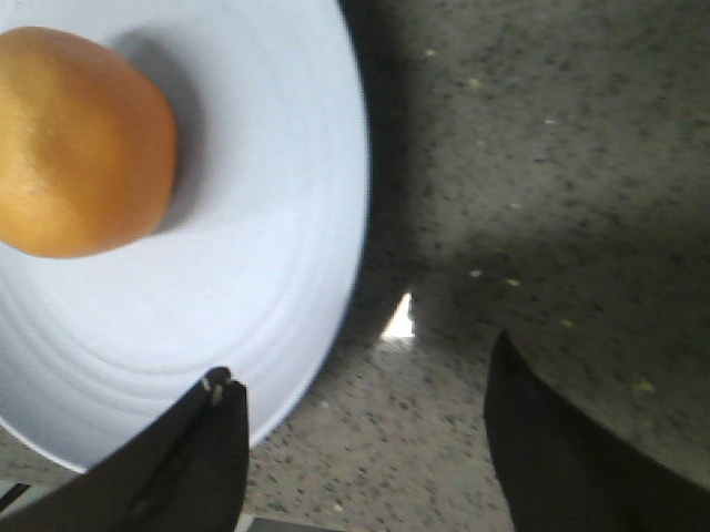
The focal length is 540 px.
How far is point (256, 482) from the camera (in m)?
0.21
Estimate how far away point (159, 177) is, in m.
0.18
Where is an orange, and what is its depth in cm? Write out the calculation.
Pixel: (87, 128)
Opposite edges: (88, 40), (88, 254)
Apparent size = 254 - 40 = 214 px
Physical size ~ 6.8 cm
Depth = focal length * physical size / apparent size = 540 * 6.8 / 214 = 17.2 cm
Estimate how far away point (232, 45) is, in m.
0.19
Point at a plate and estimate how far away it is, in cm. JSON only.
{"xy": [240, 285], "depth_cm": 20.1}
